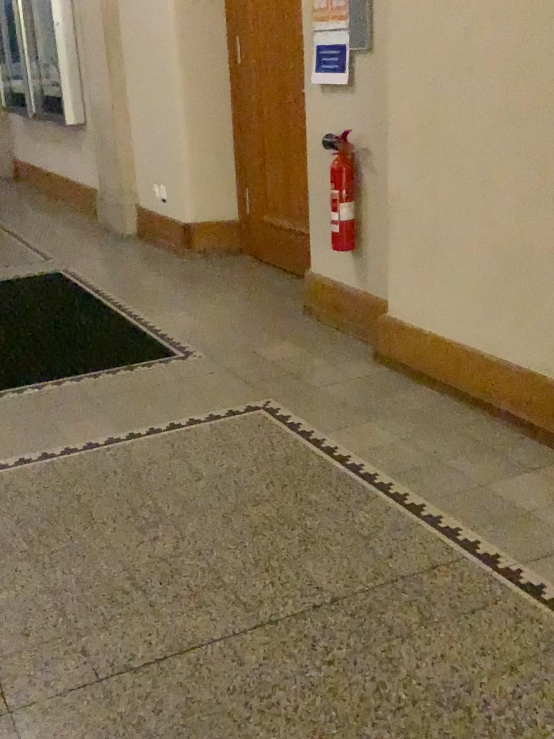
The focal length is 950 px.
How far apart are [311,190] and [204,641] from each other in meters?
2.81

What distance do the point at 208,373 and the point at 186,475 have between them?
99 cm

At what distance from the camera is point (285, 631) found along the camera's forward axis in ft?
7.32

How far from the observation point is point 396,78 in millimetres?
3550

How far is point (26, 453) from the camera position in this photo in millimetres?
3254

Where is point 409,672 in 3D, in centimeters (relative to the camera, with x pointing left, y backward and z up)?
(-29, -207, -66)

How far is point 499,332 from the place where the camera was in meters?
3.33

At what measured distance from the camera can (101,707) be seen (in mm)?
1992

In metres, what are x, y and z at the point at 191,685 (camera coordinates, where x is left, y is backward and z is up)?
(0.19, -2.06, -0.69)

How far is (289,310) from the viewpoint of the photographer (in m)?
4.79

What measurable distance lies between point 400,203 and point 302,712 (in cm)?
225

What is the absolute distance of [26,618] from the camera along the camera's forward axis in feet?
7.60

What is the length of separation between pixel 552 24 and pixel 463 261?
89 centimetres

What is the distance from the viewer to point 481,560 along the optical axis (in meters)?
2.48

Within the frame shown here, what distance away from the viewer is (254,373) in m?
3.97

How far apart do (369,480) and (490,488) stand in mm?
365

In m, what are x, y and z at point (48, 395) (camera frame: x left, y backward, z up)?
(0.92, -3.78, -0.10)
